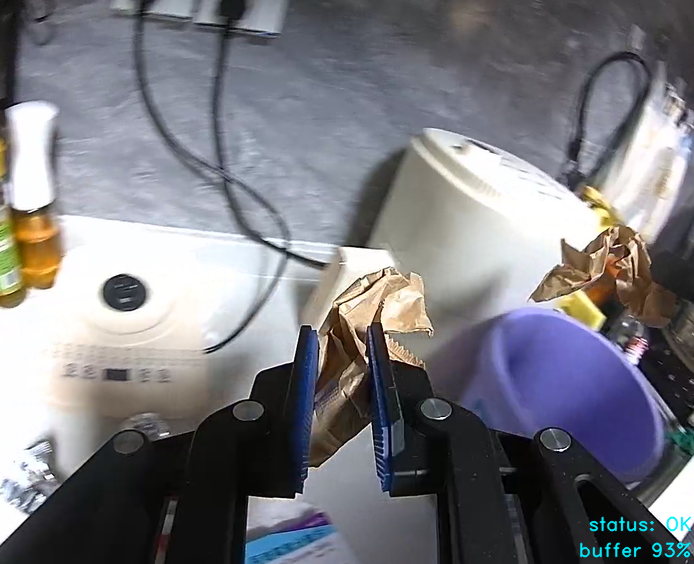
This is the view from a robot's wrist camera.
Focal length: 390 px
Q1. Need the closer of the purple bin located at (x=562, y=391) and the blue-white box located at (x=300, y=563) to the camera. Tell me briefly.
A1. the blue-white box

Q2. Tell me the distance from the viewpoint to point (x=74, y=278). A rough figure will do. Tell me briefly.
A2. Estimated at 363mm.

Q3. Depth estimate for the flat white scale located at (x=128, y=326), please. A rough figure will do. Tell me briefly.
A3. I'd say 349mm.

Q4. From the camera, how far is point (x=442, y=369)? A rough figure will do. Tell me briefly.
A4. The depth is 394mm.

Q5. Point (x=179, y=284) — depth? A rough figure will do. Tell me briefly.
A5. 423mm.

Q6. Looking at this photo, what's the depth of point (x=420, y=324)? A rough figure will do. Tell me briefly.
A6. It's roughly 157mm from the lens.

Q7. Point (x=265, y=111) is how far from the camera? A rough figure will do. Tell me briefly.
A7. It's about 399mm away.

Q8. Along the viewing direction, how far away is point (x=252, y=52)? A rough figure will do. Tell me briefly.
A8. Somewhere near 350mm.

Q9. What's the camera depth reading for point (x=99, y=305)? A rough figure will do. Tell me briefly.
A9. Point (x=99, y=305) sits about 352mm away.

